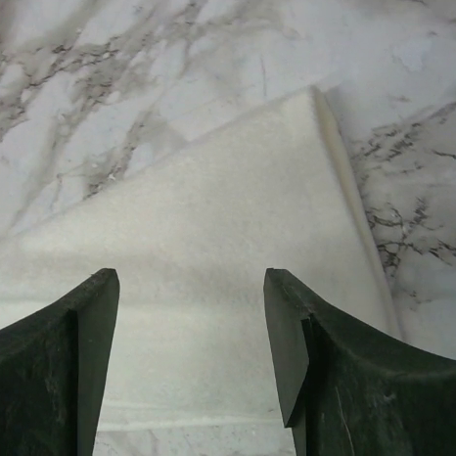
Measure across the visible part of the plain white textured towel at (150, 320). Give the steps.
Physical size ≈ 15.7 cm
Endpoints: (89, 201), (202, 423)
Size in the image = √((202 − 89)² + (423 − 201)²) = 249 px
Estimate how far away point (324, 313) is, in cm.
9.8
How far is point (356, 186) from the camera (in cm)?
18.6
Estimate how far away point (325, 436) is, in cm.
7.9
